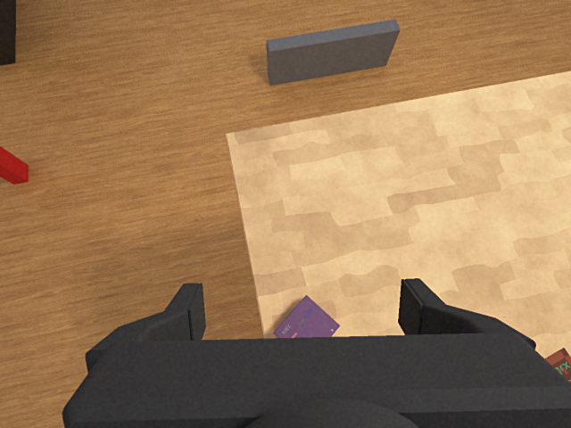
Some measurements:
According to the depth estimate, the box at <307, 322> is 45cm from the camera.
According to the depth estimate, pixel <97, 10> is 172cm from the camera.
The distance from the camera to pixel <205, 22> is 171cm.
